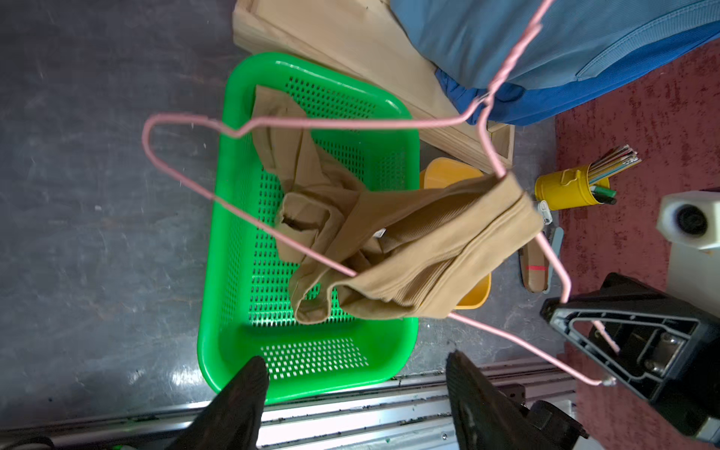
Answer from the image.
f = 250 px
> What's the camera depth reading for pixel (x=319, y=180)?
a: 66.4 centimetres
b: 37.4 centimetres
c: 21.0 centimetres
b
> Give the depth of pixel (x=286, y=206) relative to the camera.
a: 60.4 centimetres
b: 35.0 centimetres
b
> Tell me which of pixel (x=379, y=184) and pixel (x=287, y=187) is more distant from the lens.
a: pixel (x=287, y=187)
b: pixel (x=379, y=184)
b
